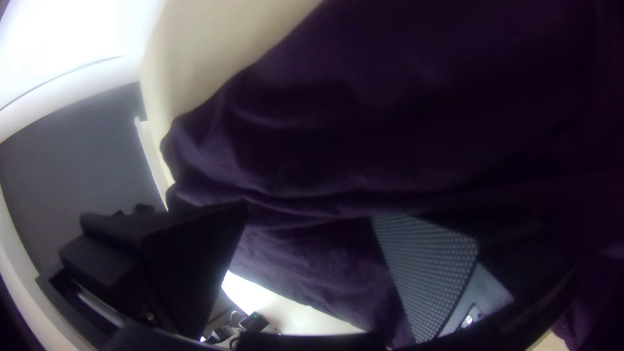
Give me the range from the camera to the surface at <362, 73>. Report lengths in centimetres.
8.1

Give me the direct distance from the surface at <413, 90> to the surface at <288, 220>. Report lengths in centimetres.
9.2

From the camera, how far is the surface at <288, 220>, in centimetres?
12.0

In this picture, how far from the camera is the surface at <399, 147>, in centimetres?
7.7

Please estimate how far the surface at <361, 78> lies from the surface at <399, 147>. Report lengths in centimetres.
3.0

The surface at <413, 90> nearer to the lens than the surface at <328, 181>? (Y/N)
Y

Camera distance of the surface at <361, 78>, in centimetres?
8.2

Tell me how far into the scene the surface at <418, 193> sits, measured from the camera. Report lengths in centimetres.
7.5

